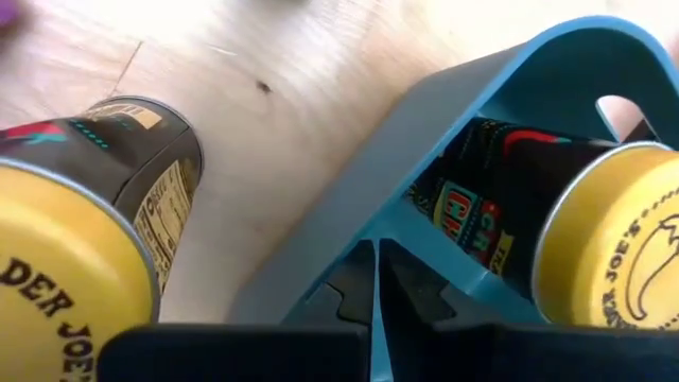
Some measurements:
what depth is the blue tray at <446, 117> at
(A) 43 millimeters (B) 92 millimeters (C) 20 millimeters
B
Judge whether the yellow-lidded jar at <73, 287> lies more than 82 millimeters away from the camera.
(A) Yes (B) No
B
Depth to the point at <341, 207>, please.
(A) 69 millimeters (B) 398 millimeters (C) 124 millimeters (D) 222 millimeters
C
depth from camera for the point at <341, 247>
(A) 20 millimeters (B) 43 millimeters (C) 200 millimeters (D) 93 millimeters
D
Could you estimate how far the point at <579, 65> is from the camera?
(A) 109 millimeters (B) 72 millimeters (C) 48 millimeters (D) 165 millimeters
A
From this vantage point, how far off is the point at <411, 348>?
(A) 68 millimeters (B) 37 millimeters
A
